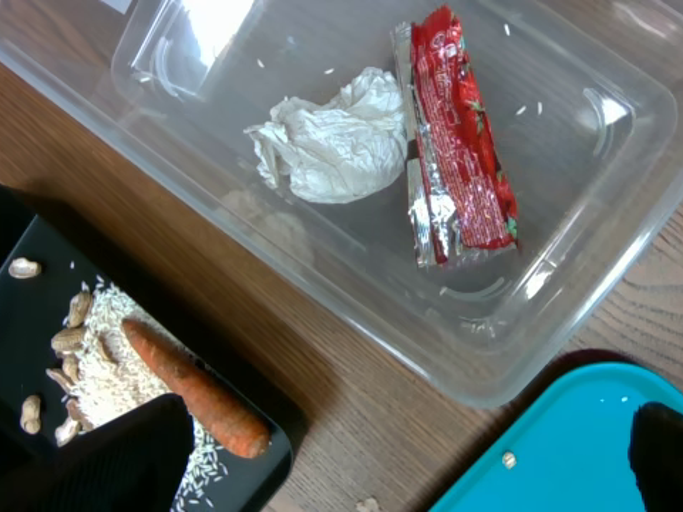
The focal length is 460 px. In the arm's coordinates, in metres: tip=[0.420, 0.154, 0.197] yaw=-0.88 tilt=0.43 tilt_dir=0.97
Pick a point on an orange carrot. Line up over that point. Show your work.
Orange carrot: at (235, 427)
Where the gripper would land: (448, 298)
Error right in the image ≈ -0.131 m
Error up in the image ≈ -0.083 m
Image right, in the arm's axes = (cos(yaw), sin(yaw)) = (cos(-0.88), sin(-0.88)) = (0.637, -0.771)
Image up, in the arm's axes = (-sin(yaw), cos(yaw)) = (0.771, 0.637)
Move = error right × image right + error up × image up = -0.131 × (0.637, -0.771) + (-0.083) × (0.771, 0.637) = (-0.147, 0.048) m
Target = tip + move = (0.420, 0.154) + (-0.147, 0.048) = (0.273, 0.202) m
Distance to move = √((-0.147)² + 0.048²) = 0.155 m
Lined up before the move (within 0.02 m)? 0.155 ≥ 0.02, so no
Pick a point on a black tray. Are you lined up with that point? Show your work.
Black tray: at (10, 310)
Where the gripper would land: (448, 298)
Error right in the image ≈ -0.318 m
Error up in the image ≈ -0.020 m
Image right, in the arm's axes = (cos(yaw), sin(yaw)) = (cos(-0.88), sin(-0.88)) = (0.637, -0.771)
Image up, in the arm's axes = (-sin(yaw), cos(yaw)) = (0.771, 0.637)
Move = error right × image right + error up × image up = -0.318 × (0.637, -0.771) + (-0.020) × (0.771, 0.637) = (-0.218, 0.232) m
Target = tip + move = (0.420, 0.154) + (-0.218, 0.232) = (0.202, 0.386) m
Distance to move = √((-0.218)² + 0.232²) = 0.318 m
Lined up (within 0.02 m)? 0.318 ≥ 0.02, so no
